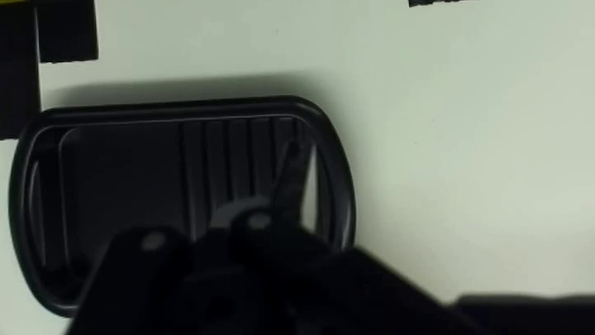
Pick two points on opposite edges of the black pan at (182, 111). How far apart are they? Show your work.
Physical size ≈ 25.8 cm
Edge pixels: (10, 225), (341, 143)
Size in pixels = √((341 − 10)² + (225 − 143)²) = 341 px
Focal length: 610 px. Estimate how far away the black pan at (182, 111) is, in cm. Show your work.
Distance from the camera = focal length × physical size / size in pixels = 610 × 25.8 / 341 = 46.2 cm
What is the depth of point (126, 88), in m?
0.48
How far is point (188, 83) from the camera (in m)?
0.47
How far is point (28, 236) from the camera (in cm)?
45.7
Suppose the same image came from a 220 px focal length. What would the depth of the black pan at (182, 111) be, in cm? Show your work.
Distance from the camera = focal length × physical size / size in pixels = 220 × 25.8 / 341 = 16.6 cm
